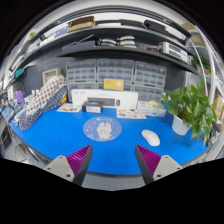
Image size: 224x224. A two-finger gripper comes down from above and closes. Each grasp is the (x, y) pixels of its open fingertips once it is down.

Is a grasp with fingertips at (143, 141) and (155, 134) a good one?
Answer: Yes

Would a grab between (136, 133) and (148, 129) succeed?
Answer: No

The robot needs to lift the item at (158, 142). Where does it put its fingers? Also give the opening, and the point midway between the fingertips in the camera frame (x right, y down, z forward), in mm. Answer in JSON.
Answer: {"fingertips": [[146, 142], [160, 142]], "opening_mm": 76, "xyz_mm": [201, 149, 371]}

